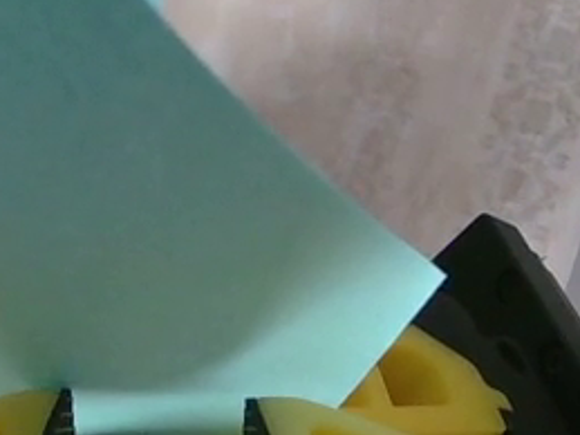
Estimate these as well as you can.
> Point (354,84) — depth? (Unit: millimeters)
193 millimeters
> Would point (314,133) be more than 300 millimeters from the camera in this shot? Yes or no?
no
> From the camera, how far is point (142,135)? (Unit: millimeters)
79 millimeters
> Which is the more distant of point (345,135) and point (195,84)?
point (345,135)
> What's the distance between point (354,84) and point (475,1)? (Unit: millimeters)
77 millimeters
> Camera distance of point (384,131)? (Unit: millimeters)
219 millimeters
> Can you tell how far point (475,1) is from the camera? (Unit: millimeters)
252 millimeters
